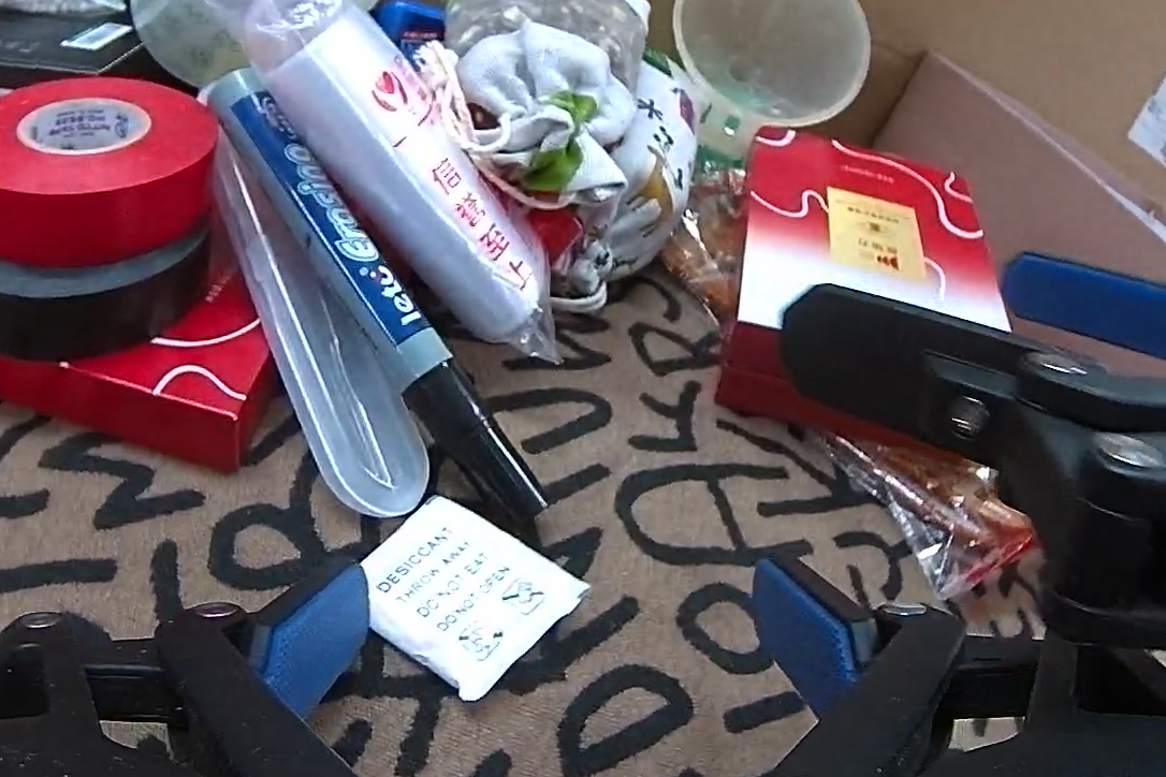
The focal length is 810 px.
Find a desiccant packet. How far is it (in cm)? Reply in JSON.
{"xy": [458, 596], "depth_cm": 17.1}
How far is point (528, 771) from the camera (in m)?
0.145
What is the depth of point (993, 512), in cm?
25.3
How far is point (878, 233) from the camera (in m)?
0.288
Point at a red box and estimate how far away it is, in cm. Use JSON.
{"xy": [190, 392], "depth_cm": 16.9}
